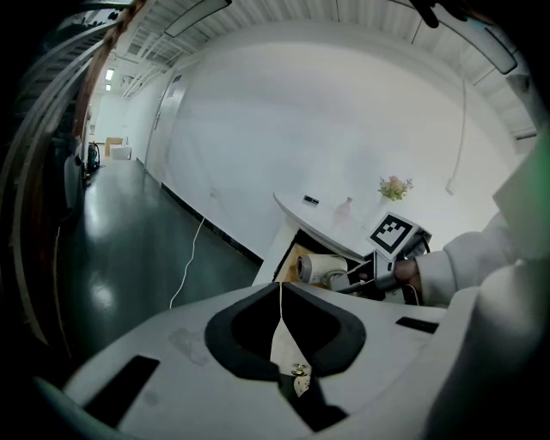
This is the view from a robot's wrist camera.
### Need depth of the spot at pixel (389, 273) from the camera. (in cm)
roughly 13.3 cm

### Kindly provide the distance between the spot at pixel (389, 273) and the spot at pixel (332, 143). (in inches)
roughly 33.4 in

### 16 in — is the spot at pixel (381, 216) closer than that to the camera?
no

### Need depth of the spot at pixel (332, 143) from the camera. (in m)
roughly 0.734 m

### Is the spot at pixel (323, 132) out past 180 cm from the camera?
no

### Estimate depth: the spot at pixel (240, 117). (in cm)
roughly 91.1 cm

